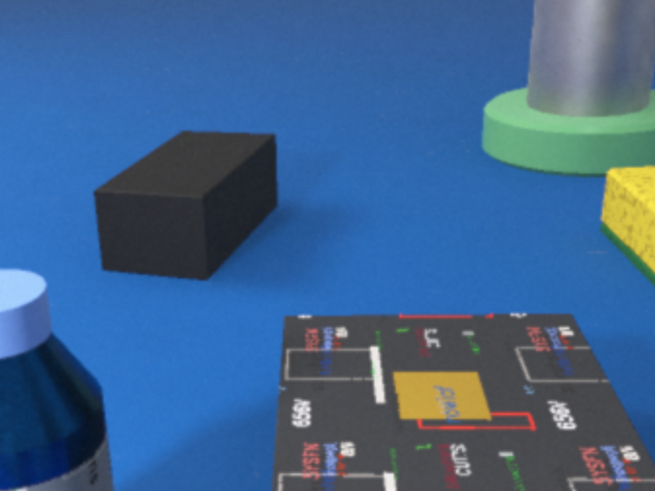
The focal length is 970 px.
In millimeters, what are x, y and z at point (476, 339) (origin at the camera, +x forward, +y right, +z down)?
(386, 56, 37)

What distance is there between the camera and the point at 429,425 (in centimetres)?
32.7

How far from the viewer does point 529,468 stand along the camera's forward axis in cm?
30.5

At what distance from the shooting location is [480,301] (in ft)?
1.693

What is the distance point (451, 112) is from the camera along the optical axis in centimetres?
89.1

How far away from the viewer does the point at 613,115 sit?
0.718 metres

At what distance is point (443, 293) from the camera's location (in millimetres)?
526

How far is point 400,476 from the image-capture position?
299 millimetres

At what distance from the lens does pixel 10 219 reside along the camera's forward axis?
0.648m
